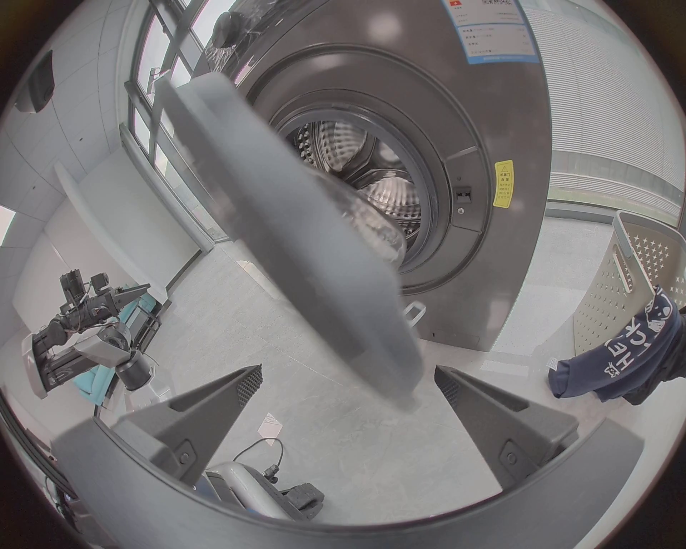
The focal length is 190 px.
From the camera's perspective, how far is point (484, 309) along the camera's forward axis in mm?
303

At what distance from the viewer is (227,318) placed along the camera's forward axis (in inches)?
43.95

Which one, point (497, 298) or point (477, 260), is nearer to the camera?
point (477, 260)

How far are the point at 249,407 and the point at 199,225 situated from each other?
10.839ft

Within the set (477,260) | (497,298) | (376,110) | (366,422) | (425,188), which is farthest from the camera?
(366,422)

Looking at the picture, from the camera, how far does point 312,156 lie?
21.38 inches

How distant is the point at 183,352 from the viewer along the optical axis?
3.559 ft

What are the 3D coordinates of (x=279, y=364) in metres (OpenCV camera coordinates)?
(-0.267, 0.375, 0.703)

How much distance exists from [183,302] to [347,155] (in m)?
2.46

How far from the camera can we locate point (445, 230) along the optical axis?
0.24m

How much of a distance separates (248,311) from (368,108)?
1.17 meters

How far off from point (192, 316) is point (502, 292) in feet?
6.83

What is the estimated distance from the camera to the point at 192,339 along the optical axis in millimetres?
1153

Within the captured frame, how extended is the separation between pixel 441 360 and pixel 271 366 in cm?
65.2

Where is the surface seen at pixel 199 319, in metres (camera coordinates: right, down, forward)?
(-1.218, 0.380, 1.307)

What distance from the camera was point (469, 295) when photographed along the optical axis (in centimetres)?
29.7

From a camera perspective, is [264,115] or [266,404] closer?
[264,115]

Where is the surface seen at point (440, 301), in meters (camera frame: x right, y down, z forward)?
(0.198, 0.056, 0.353)

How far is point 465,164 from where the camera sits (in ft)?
0.52

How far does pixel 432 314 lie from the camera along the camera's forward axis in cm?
40.4

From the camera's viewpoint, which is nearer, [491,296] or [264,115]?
[264,115]

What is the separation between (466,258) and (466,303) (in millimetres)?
120

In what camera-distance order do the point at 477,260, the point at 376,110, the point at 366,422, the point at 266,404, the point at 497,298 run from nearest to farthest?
the point at 376,110 < the point at 477,260 < the point at 497,298 < the point at 366,422 < the point at 266,404
